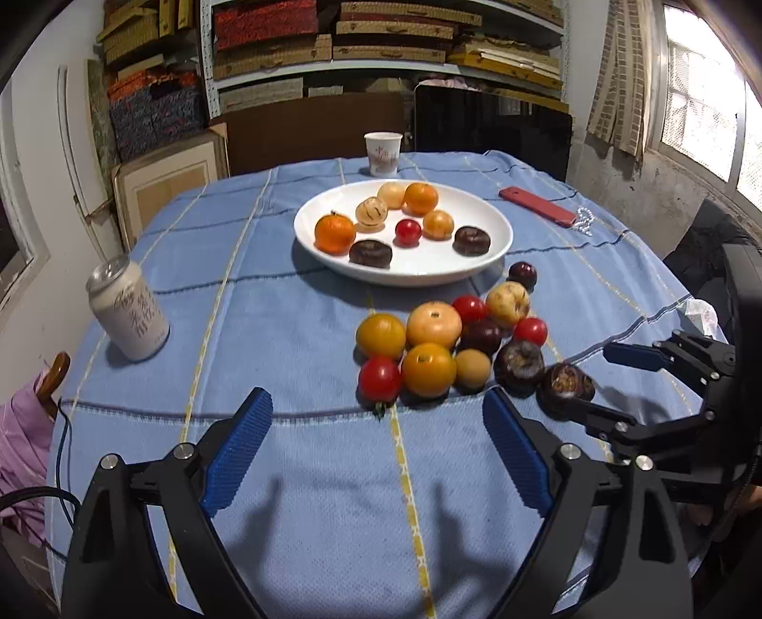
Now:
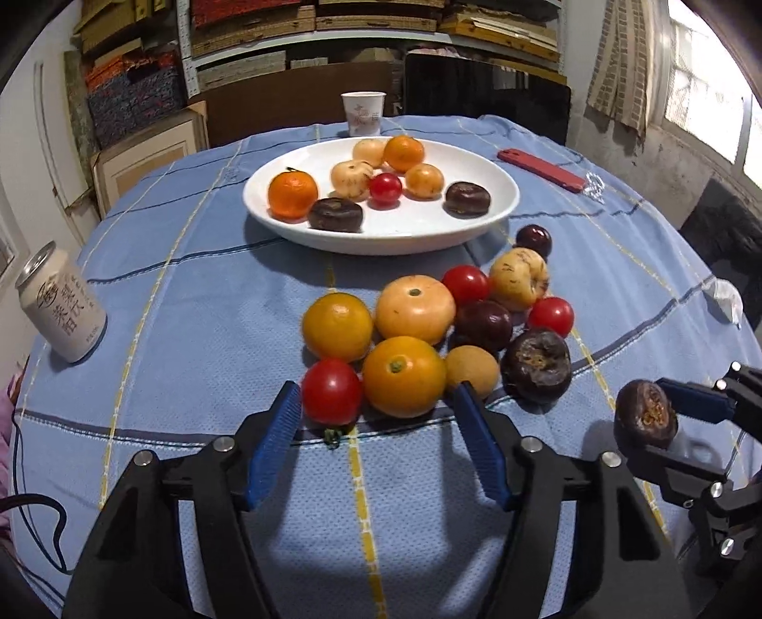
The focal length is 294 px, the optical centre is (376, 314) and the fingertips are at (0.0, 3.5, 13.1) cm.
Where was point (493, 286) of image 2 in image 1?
[488, 310]
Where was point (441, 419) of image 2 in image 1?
[452, 399]
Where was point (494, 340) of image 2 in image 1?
[488, 346]
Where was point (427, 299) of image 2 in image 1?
[443, 319]
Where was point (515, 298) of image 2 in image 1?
[504, 318]
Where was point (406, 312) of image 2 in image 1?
[430, 328]
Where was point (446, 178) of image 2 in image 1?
[455, 222]
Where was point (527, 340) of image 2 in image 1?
[511, 347]
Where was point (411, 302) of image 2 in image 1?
[433, 321]
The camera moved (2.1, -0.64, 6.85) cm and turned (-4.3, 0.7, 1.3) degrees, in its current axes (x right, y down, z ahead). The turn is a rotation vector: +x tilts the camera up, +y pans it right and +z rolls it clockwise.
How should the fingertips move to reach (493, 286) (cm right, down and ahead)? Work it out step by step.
Same point in image 1: (488, 310)
Lens distortion: small
Without the rotation = (488, 310) rotated by (4.3, -0.7, -1.3) degrees = (484, 285)
Parallax in x = 484 - 493 = -9 px, too small to triangulate
Depth by eye ≈ 16.5 cm
Right of the camera ≈ 7.0 cm
Down from the camera ≈ -1.7 cm
From the fingertips = (right, down, depth) - fingertips = (7.0, -1.7, 16.5) - (0.0, 3.5, 13.1) = (7.0, -5.2, 3.4) cm
Between the fingers? no
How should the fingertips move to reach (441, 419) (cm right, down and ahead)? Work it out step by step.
Same point in image 1: (452, 399)
Lens distortion: small
Without the rotation = (452, 399) rotated by (4.3, -0.7, -1.3) degrees = (448, 374)
Parallax in y = 374 - 419 = -45 px
Pixels from centre = 374 - 314 = 60 px
Depth = (focal length * move down - pixels from centre * move ahead) / parallax = (294 * (-0.64) - 60 * 6.85) / (-45) = (-188.16 - 411) / (-45) = -599.16 / (-45) = 13.3 cm
Right of the camera ≈ 3.1 cm
Down from the camera ≈ 5.1 cm
From the fingertips = (right, down, depth) - fingertips = (3.1, 5.1, 13.3) - (0.0, 3.5, 13.1) = (3.1, 1.6, 0.2) cm
Between the fingers? maybe
